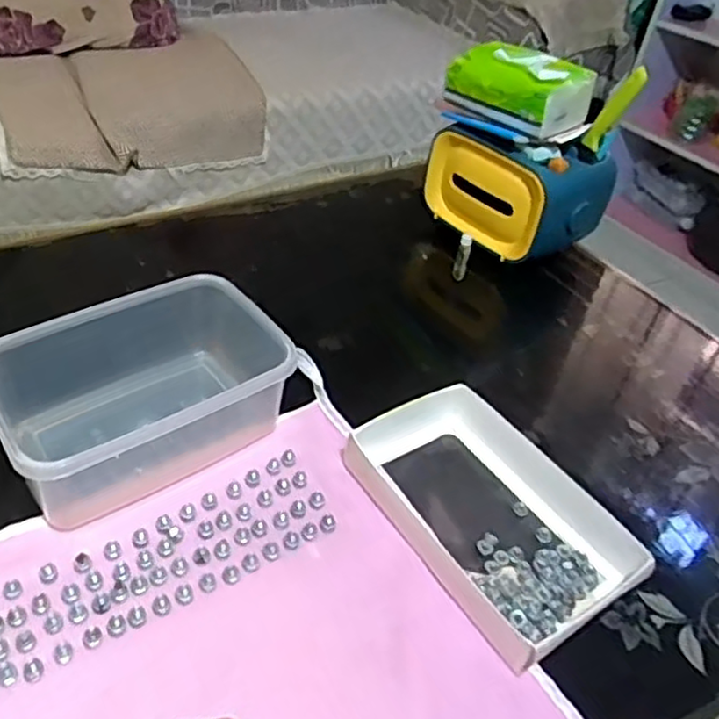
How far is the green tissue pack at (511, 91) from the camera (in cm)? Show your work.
Endpoints: (447, 66), (588, 111)
True size ≈ 17.8 cm
Size in the image = √((588 - 447)² + (111 - 66)²) = 148 px
Focal length ≈ 680 px
Depth = focal length · true size / size in the image = 680 · 17.8 / 148 = 81.8 cm
